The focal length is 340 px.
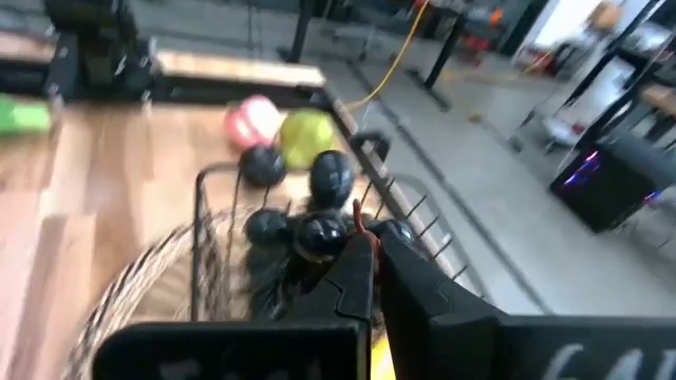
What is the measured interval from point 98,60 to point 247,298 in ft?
1.246

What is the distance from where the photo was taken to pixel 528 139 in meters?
3.011

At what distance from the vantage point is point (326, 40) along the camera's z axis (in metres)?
3.256

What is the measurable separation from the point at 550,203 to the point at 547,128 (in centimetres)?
95.6

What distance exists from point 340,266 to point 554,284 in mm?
2038

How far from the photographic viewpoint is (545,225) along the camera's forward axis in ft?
6.963

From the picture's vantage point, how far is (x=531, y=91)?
161.59 inches

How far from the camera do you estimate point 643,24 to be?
2.546 meters

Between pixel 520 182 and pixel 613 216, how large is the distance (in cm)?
57.6

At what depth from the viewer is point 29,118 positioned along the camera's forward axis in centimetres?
38.4

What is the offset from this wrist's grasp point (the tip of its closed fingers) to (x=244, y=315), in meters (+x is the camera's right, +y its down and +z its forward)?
(-0.104, 0.098, 0.211)

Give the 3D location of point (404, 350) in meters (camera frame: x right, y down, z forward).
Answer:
(0.013, 0.034, 0.073)

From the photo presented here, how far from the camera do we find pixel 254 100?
477 mm

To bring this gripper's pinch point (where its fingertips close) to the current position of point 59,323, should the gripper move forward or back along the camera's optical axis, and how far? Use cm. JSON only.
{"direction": "forward", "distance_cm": 16.6}

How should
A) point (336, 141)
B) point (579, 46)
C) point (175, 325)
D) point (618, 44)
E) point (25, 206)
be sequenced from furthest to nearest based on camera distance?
1. point (579, 46)
2. point (618, 44)
3. point (336, 141)
4. point (25, 206)
5. point (175, 325)

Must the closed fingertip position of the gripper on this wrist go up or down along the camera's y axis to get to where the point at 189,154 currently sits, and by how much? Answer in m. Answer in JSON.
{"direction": "up", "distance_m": 0.066}

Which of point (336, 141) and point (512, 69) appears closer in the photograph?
point (336, 141)

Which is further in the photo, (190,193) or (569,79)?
(569,79)

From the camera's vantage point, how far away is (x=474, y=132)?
2.784 meters

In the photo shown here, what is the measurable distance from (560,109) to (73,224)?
3786mm

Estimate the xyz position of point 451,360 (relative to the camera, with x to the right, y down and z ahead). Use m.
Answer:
(0.016, 0.025, 0.049)

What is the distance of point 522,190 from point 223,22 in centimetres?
262.9

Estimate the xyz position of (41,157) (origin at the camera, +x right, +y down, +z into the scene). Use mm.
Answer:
(-340, -37, 382)

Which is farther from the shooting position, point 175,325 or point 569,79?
point 569,79

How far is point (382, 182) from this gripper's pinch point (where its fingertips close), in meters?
0.422

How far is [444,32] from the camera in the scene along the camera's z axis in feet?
11.989

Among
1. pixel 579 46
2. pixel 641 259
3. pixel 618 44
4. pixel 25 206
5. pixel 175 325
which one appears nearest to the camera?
pixel 175 325
